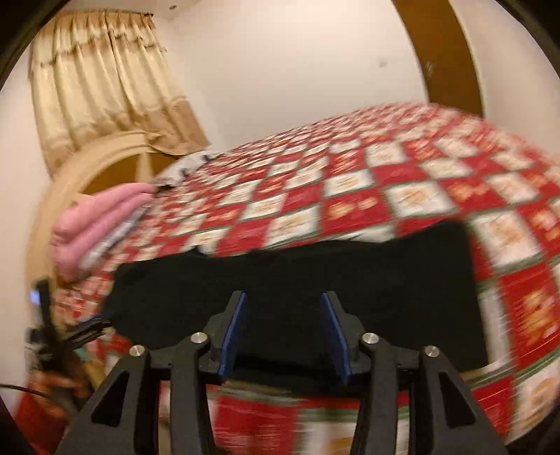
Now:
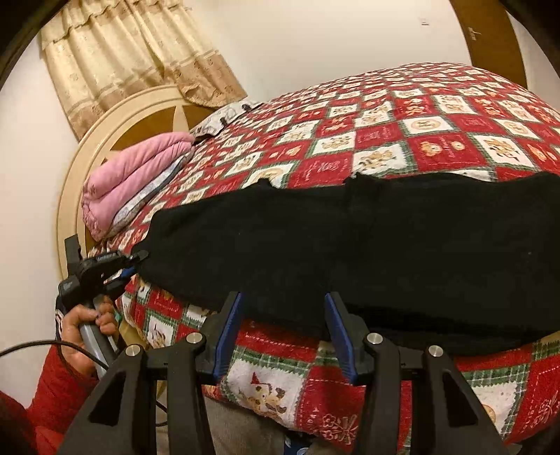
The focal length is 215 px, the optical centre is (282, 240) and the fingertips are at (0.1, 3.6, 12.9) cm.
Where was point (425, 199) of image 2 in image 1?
[308, 268]
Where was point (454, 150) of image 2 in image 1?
[361, 209]
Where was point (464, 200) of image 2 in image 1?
[345, 266]
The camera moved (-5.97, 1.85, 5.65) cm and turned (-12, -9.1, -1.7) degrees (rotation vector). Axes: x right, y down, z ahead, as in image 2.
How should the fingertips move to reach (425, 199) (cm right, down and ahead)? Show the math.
In image 1: (308, 268)
Lens distortion: too large to triangulate
Estimated depth ≈ 14.9 cm
Right of the camera ≈ 11.9 cm
Down from the camera ≈ -3.4 cm
From the fingertips = (right, down, depth) - fingertips = (11.9, -3.4, 14.9) - (0.1, 3.6, 12.9) = (11.8, -7.0, 2.0) cm
Between the fingers? no
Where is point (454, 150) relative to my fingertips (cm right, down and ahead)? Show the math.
In image 1: (361, 209)
Lens distortion: too large to triangulate
Estimated depth ≈ 18.2 cm
Right of the camera ≈ 21.1 cm
Down from the camera ≈ -11.1 cm
From the fingertips = (right, down, depth) - fingertips = (21.1, -11.1, 18.2) - (0.1, 3.6, 12.9) = (21.0, -14.7, 5.3) cm
Between the fingers? no
